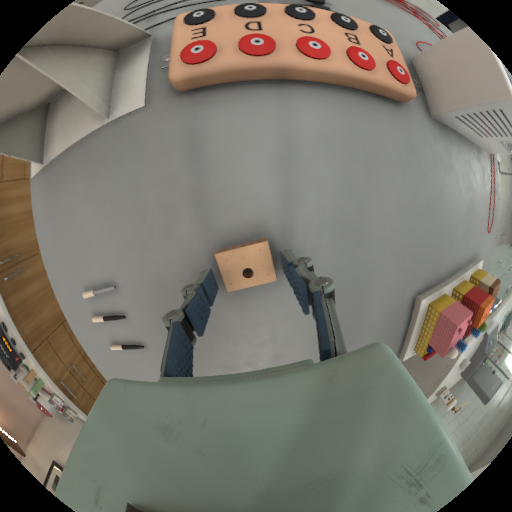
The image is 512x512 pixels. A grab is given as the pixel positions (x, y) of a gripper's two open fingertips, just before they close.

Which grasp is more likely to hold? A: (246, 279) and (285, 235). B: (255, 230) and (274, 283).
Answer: B

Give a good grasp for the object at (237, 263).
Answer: [[212, 272], [281, 255]]

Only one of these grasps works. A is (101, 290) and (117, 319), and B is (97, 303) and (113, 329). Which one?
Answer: B

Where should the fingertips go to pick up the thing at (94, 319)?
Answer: [[101, 303], [115, 329]]

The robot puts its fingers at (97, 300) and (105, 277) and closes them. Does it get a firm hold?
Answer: No

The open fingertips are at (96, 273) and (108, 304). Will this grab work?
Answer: Yes

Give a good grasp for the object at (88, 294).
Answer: [[95, 281], [103, 299]]

